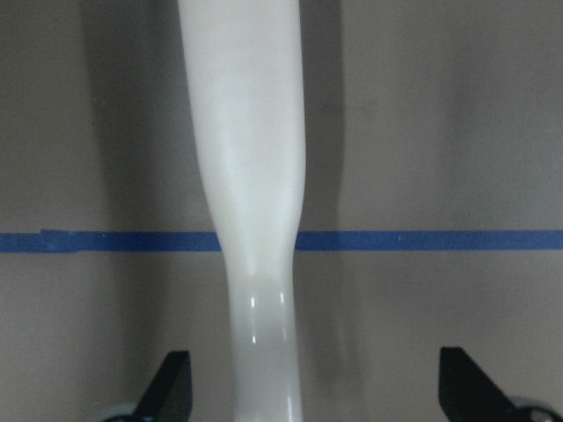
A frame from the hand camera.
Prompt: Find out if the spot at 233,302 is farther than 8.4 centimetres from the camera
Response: yep

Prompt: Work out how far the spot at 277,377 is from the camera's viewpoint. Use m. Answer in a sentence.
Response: The spot at 277,377 appears at a camera distance of 0.148 metres.

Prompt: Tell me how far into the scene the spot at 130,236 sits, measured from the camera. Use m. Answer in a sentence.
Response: The z-distance from the camera to the spot at 130,236 is 0.197 metres.

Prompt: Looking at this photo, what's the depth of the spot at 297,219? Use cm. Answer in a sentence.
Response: Seen from the camera, the spot at 297,219 lies at a depth of 14.7 centimetres.

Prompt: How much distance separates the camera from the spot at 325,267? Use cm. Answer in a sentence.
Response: The spot at 325,267 appears at a camera distance of 20.2 centimetres.

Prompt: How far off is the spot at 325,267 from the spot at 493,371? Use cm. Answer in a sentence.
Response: The spot at 493,371 and the spot at 325,267 sit about 10.8 centimetres from each other.

